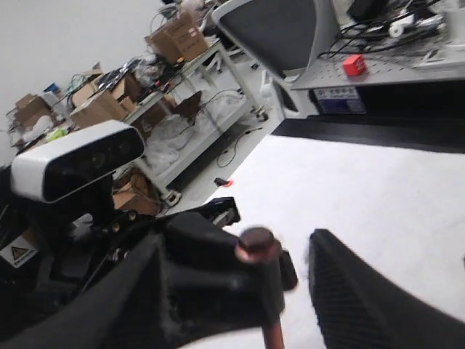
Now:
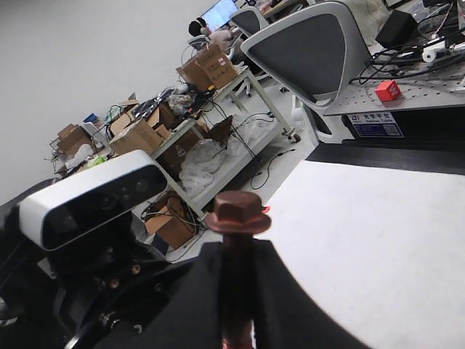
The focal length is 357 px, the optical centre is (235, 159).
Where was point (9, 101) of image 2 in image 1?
out of view
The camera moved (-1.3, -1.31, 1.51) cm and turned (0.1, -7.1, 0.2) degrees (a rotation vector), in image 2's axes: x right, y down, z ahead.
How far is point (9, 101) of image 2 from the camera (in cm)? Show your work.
In image 1: out of view, so can't triangulate
Depth ≈ 316.2 cm
